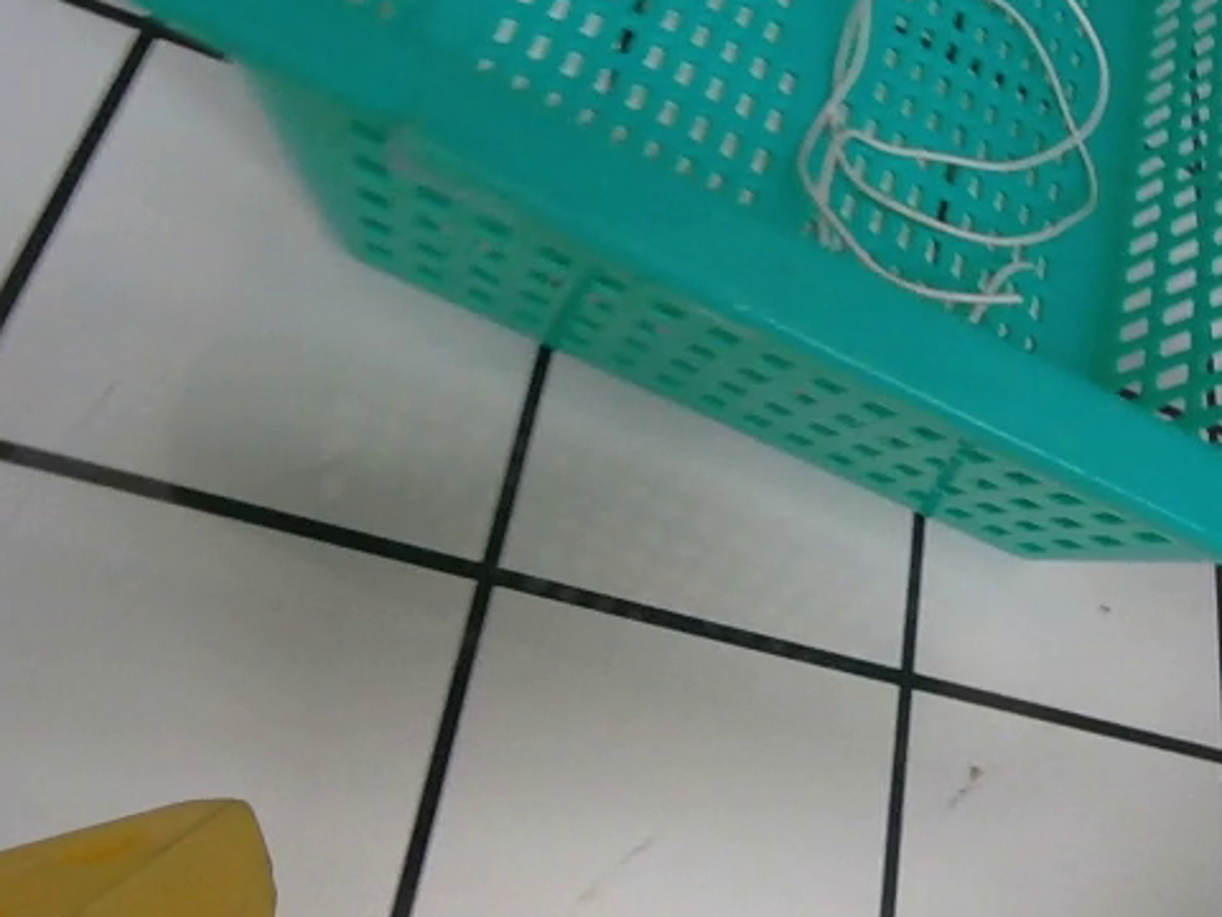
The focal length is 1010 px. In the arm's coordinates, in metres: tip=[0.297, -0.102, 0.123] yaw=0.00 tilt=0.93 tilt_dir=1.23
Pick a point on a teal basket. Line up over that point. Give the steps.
Teal basket: pixel (780, 401)
Where the gripper would land: (511, 872)
Offset right in the picture ≈ 0.037 m
Offset up in the picture ≈ 0.087 m
Picture right, in the arm's axes = (cos(yaw), sin(yaw)) = (cos(0.00), sin(0.00)) = (1.000, 0.000)
Picture up, in the arm's axes = (-sin(yaw), cos(yaw)) = (0.000, 1.000)
Move = offset right * picture right + offset up * picture up = 0.037 * (1.000, 0.000) + 0.087 * (0.000, 1.000) = (0.037, 0.087) m
New position = tip + move = (0.297, -0.102) + (0.037, 0.087) = (0.334, -0.015) m
Length of the move = sqrt(0.037^2 + 0.087^2) = 0.095 m
Lined up before moving (within 0.02 m)? 0.095 >= 0.02, so no
